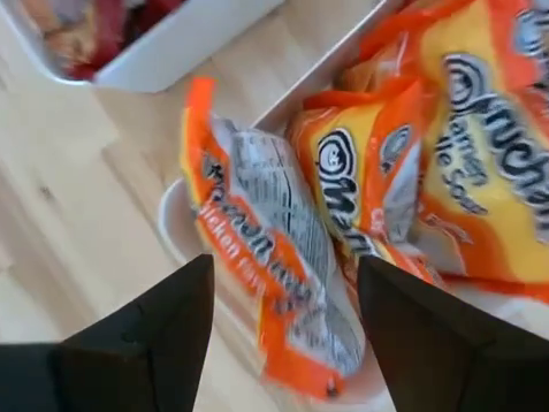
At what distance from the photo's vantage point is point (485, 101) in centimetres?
13.9

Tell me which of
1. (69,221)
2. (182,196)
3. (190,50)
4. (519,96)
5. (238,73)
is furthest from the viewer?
(69,221)

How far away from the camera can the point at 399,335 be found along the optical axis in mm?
82

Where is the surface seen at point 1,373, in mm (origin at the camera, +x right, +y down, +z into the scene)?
(-26, 16, 34)

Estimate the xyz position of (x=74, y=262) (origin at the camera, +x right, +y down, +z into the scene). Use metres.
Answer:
(-0.149, 0.042, 0.268)

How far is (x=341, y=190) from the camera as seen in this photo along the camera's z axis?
14.2 centimetres

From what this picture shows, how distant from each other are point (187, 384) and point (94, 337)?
28 millimetres

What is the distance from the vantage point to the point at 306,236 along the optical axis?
0.150 m

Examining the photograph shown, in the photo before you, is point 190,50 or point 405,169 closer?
point 405,169

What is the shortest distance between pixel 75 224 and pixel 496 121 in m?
0.262

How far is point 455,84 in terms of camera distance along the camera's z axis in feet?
0.469

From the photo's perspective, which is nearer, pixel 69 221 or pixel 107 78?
pixel 107 78

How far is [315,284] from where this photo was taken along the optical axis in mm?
134

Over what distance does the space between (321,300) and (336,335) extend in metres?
0.018

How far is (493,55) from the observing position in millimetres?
133

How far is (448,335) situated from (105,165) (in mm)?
247

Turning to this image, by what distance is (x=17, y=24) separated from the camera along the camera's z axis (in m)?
0.170

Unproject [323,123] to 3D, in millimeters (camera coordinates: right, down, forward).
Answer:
(20, -34, 155)

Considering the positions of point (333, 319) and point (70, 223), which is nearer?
point (333, 319)

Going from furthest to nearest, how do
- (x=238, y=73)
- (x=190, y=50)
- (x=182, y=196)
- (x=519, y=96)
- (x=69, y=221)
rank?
(x=69, y=221) → (x=238, y=73) → (x=190, y=50) → (x=182, y=196) → (x=519, y=96)

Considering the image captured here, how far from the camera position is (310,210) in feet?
0.527

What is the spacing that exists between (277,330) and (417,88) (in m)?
0.103

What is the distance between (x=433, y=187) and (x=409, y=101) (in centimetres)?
4.1
